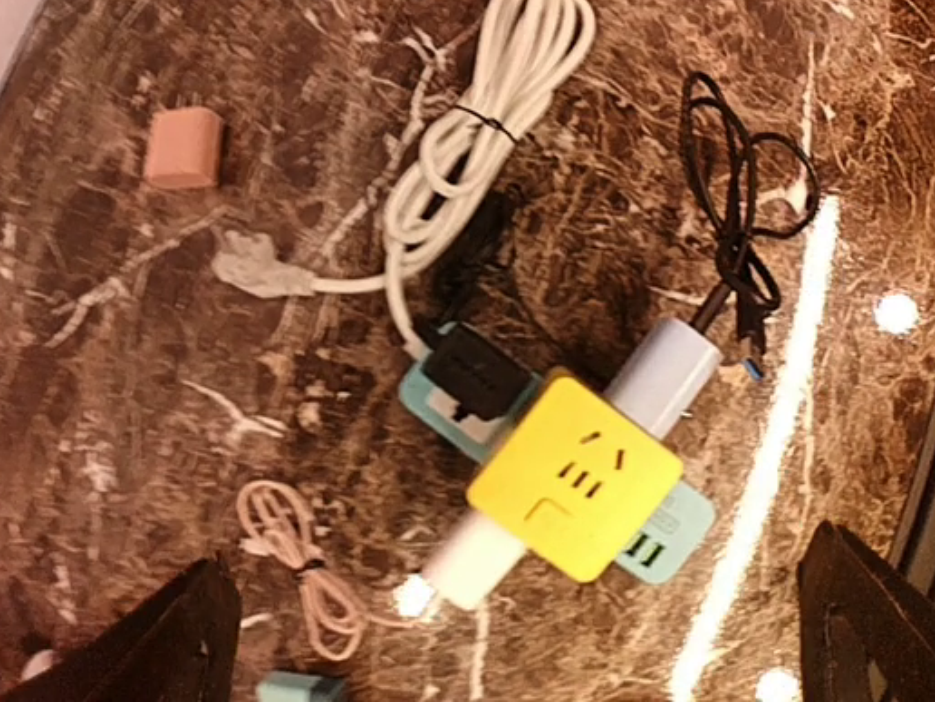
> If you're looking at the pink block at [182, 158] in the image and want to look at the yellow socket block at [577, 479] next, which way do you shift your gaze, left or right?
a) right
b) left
a)
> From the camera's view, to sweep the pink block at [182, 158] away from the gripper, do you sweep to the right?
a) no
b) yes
a)
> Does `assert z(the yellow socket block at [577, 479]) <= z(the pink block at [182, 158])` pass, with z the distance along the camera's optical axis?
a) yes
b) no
a)
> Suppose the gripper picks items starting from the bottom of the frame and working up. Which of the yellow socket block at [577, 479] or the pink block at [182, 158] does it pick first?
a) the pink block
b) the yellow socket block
b)
